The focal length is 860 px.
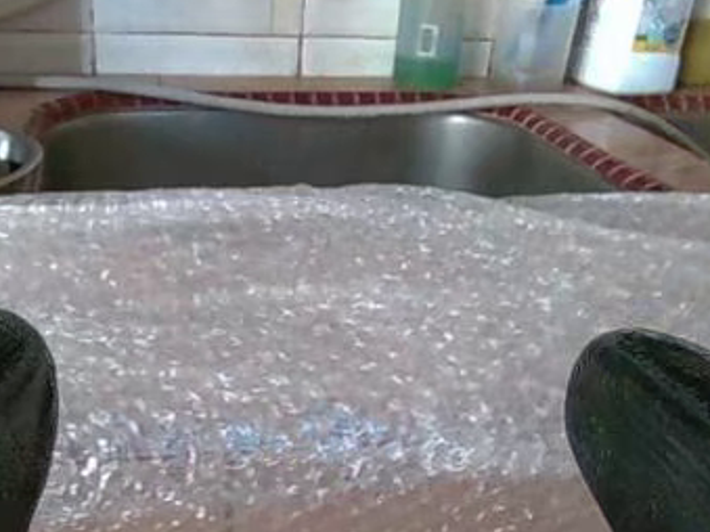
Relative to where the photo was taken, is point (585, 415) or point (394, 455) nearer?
point (585, 415)

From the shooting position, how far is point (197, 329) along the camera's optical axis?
30.3 centimetres

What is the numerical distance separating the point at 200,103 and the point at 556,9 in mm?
323

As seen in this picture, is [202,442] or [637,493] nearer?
[637,493]

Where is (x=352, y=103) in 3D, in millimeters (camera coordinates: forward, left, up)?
(746, 4, 140)

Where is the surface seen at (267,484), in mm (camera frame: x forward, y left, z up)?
(272, 29, -72)

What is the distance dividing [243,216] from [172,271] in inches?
2.20

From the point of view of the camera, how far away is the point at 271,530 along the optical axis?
0.281m

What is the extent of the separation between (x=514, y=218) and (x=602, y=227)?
0.138 ft

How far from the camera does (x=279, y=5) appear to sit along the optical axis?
78.1 cm

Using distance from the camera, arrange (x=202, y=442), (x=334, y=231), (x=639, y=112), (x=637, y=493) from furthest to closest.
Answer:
(x=639, y=112) > (x=334, y=231) > (x=202, y=442) > (x=637, y=493)

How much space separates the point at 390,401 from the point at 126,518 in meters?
0.097

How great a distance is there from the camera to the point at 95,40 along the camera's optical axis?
745mm

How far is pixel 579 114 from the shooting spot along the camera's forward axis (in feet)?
2.455

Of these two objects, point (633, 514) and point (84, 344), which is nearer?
point (633, 514)

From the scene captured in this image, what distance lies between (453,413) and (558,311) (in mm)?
68

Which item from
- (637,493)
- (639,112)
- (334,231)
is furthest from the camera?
(639,112)

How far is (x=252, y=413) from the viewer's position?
277 mm

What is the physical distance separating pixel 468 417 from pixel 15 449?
0.741 ft

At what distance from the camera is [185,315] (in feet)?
1.012

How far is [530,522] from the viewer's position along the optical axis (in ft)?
1.003

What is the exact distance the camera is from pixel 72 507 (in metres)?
0.257

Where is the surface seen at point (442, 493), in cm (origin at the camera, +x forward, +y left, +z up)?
(28.9, -3.0, -7.8)
